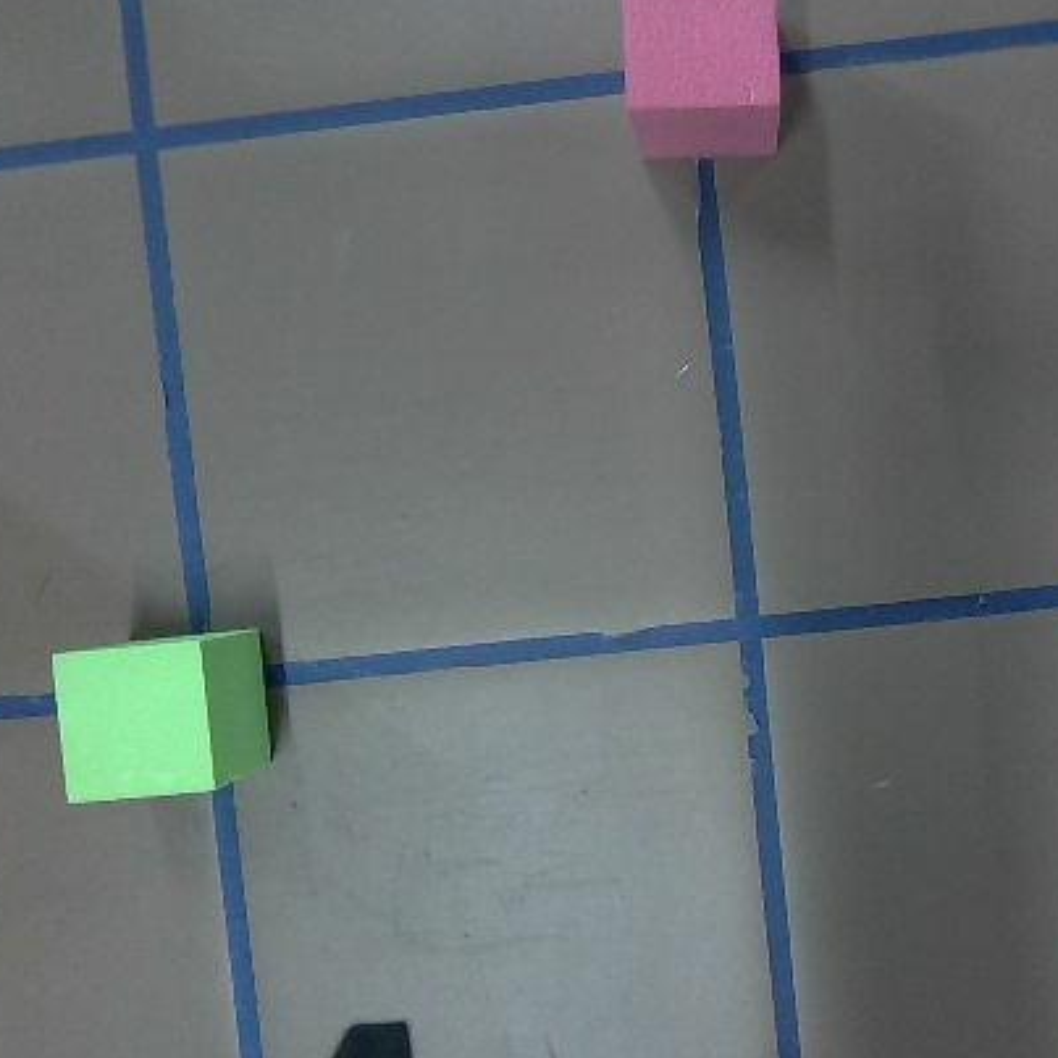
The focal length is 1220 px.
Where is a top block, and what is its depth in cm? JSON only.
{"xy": [702, 30], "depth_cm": 46.2}
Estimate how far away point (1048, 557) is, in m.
0.523
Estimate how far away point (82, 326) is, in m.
0.533
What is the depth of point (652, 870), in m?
0.534
